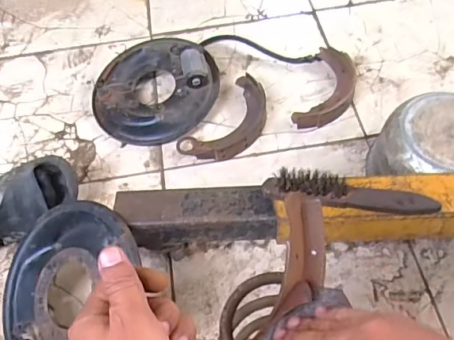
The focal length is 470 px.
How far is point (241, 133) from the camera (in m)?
0.941
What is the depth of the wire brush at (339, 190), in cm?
64.8
